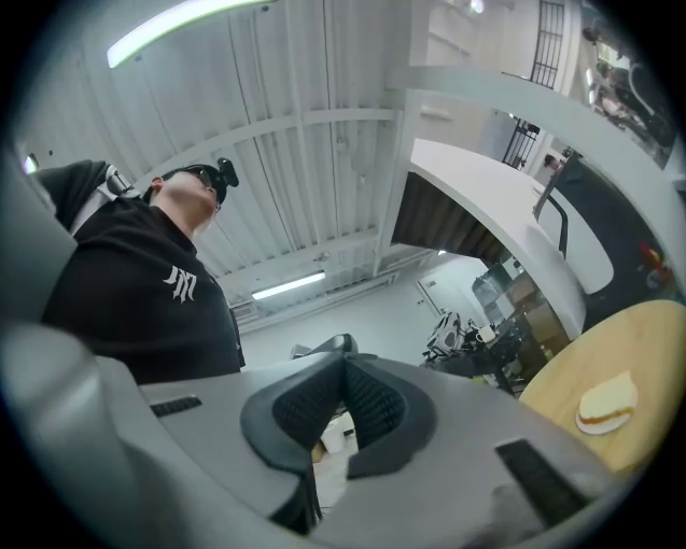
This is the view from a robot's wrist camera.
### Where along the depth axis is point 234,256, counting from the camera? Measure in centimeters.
About 184 cm from the camera.

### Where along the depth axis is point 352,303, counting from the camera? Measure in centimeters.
Approximately 337 cm.

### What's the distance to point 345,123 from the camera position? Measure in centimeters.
The camera is 114 cm from point 345,123.

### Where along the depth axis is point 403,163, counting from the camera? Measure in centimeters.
The depth is 142 cm.

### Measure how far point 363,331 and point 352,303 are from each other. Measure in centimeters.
Estimated: 63 cm.

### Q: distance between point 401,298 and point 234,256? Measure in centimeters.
About 316 cm, straight-line.

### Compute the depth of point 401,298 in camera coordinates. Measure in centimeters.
339 cm or so.

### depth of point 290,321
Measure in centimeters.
317 cm.

